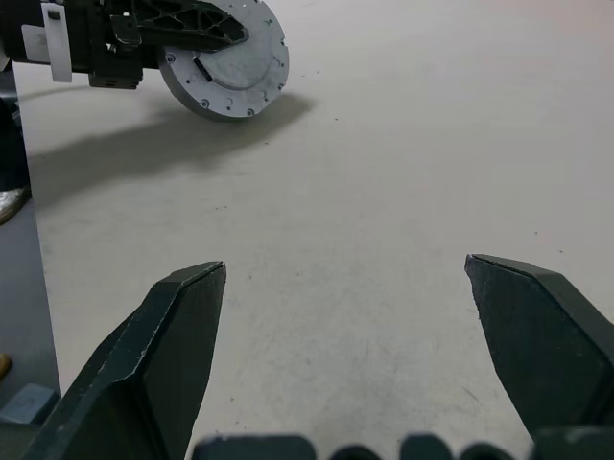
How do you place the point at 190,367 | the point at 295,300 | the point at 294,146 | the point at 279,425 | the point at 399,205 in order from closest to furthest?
1. the point at 190,367
2. the point at 279,425
3. the point at 295,300
4. the point at 399,205
5. the point at 294,146

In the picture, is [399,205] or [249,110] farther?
[249,110]

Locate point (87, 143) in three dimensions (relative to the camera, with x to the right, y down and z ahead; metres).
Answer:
(-0.148, -0.061, 0.256)

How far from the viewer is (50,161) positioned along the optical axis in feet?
0.797

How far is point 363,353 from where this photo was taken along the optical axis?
0.503 feet

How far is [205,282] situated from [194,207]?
0.134 metres

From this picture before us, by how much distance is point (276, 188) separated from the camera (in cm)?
22.3

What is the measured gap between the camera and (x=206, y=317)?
0.283 ft

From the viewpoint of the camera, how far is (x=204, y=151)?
9.76 inches

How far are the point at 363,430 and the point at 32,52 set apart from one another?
25.0 cm

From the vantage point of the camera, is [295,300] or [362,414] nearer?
[362,414]

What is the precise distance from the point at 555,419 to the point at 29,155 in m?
0.302

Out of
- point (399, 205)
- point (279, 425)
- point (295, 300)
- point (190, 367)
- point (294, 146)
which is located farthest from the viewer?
point (294, 146)

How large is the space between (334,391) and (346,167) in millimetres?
138

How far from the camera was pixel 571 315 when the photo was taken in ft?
0.217

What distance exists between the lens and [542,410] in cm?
7.1

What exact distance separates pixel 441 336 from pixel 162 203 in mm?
160

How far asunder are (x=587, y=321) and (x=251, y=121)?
0.246 meters

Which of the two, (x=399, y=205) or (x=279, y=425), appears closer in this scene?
(x=279, y=425)

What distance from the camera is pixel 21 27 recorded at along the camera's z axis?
0.649 ft

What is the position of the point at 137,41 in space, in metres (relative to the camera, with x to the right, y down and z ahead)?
(-0.092, -0.106, 0.207)

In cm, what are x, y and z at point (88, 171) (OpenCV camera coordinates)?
(-13.5, -3.9, 23.6)

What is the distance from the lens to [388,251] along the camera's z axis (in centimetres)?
19.0
